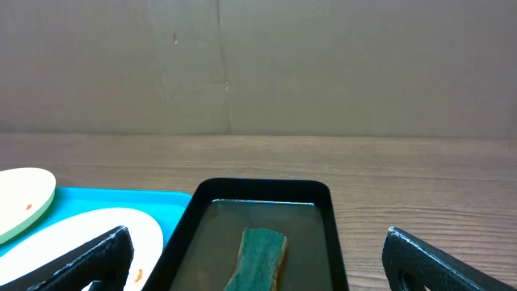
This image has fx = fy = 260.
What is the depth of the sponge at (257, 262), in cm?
27.9
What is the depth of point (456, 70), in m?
0.526
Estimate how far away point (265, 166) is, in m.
0.507
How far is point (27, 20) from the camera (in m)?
0.592
